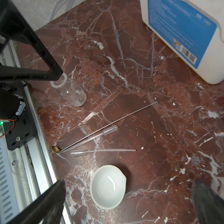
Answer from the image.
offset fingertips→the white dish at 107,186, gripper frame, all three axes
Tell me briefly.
Travel 3.4 cm left, 13.5 cm down and 9.3 cm forward.

